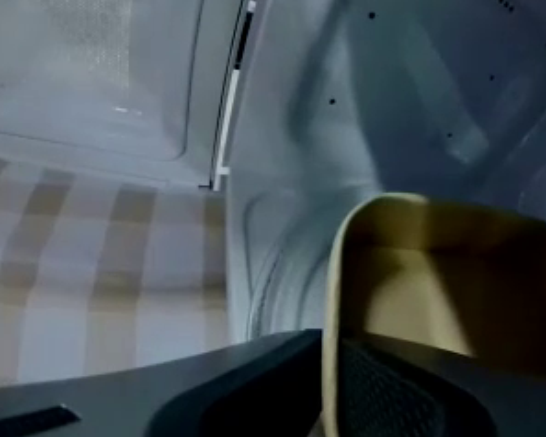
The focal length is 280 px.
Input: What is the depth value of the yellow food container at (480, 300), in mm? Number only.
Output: 123
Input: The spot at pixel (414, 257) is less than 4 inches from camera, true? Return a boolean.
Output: False
